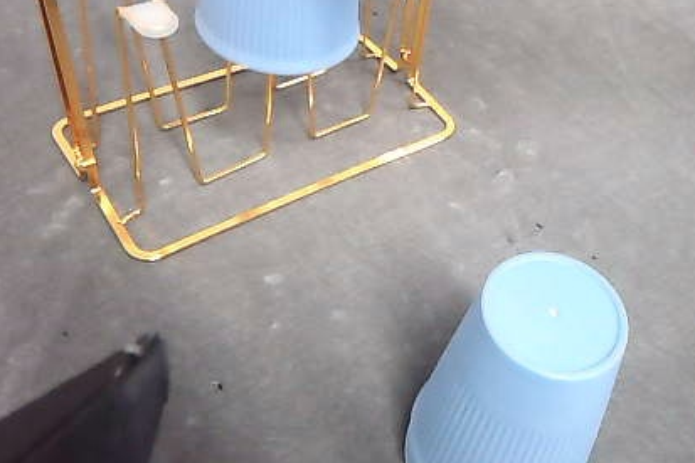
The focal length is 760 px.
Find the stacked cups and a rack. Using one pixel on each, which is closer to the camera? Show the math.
Stacked cups: pixel (522, 396), depth ~ 27.9 cm
Rack: pixel (206, 125), depth ~ 50.0 cm
Compare the depths: 27.9 < 50.0
Answer: stacked cups
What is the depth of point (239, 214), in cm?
45.4
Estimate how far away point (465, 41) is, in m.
0.61
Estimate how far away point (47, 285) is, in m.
0.40
